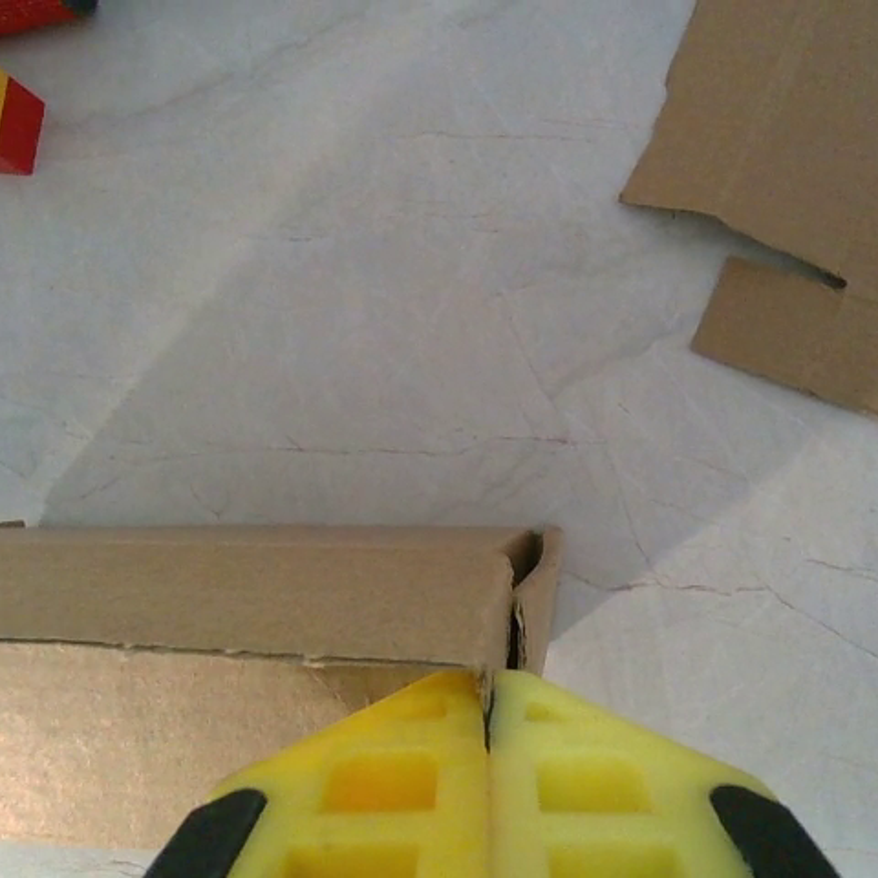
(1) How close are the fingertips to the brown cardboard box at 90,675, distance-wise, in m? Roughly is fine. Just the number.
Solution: 0.06
